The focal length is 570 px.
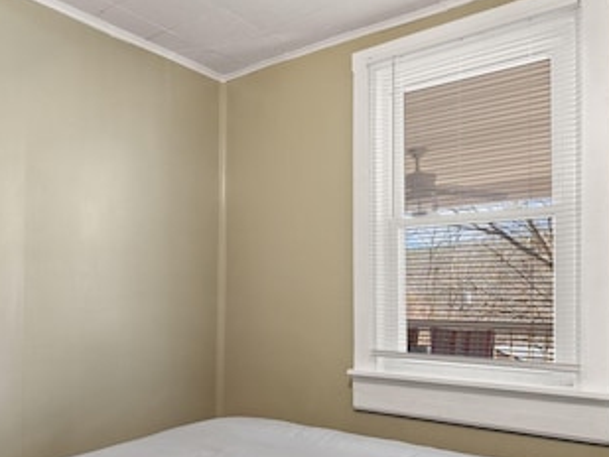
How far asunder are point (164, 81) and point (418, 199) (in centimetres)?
153

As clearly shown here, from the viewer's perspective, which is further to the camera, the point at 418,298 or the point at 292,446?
the point at 418,298

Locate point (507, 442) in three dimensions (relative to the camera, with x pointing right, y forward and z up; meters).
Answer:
(0.85, 2.53, -0.93)

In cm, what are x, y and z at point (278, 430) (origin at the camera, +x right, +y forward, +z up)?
(-12, 241, -88)

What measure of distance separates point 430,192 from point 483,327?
0.69 metres

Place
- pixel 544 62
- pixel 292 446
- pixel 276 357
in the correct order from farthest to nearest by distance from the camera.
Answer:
pixel 276 357, pixel 544 62, pixel 292 446

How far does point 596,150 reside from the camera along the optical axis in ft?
8.16

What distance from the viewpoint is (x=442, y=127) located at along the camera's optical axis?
9.59 feet

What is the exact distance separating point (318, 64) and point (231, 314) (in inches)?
59.4

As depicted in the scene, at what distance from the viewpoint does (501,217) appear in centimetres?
270

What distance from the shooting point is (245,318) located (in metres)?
3.35

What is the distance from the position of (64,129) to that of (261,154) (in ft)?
3.86

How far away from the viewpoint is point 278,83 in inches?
133

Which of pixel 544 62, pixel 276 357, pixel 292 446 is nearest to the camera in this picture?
pixel 292 446

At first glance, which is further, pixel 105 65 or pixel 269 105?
pixel 269 105

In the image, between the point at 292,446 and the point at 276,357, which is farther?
the point at 276,357

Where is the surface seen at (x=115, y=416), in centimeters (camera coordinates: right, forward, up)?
(-98, 274, -97)

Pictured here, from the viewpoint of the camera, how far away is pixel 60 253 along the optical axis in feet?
8.34

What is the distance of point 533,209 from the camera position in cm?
264

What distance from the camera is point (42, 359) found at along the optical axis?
2405mm

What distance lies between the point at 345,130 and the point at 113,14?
4.29 ft

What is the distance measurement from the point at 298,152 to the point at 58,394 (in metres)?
1.81

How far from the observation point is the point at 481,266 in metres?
2.75
